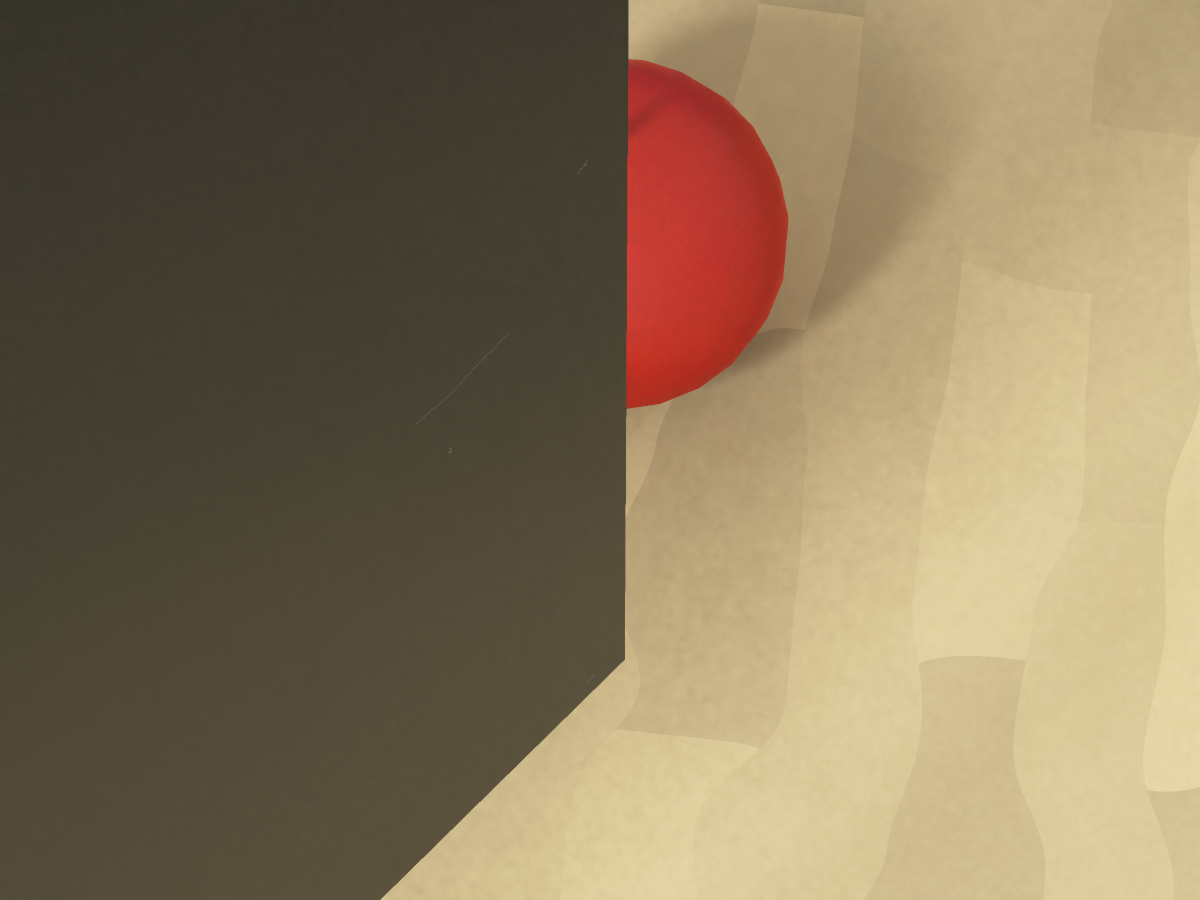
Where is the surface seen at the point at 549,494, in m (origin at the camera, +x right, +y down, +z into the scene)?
(-0.005, 0.005, 0.367)

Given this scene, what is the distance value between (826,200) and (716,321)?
64 millimetres

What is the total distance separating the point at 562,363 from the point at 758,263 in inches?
9.14

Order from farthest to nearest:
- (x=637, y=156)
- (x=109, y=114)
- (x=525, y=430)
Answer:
1. (x=637, y=156)
2. (x=525, y=430)
3. (x=109, y=114)

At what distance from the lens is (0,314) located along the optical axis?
0.249 m

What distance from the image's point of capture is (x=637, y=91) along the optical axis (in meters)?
0.573

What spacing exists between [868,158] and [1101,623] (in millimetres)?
101

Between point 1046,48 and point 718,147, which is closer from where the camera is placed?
point 718,147

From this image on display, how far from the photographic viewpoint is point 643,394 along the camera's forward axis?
58.0cm

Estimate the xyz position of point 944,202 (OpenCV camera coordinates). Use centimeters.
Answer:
(6.4, -4.6, 62.6)

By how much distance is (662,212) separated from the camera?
56.2cm

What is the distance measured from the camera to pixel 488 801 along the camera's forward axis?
0.573m

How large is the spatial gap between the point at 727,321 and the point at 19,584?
303 mm

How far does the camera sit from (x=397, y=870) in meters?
0.412

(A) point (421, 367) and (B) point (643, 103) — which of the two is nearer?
(A) point (421, 367)

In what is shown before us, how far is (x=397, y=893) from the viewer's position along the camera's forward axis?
0.566 m

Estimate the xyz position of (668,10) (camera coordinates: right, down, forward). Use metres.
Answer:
(0.013, -0.084, 0.646)

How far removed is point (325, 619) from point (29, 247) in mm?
100

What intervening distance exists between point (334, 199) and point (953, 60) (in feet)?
1.231

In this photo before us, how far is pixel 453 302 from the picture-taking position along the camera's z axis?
12.31 inches

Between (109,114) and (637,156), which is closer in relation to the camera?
(109,114)

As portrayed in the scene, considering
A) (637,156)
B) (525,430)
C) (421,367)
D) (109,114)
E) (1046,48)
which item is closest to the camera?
(109,114)

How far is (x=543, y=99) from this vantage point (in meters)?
0.299
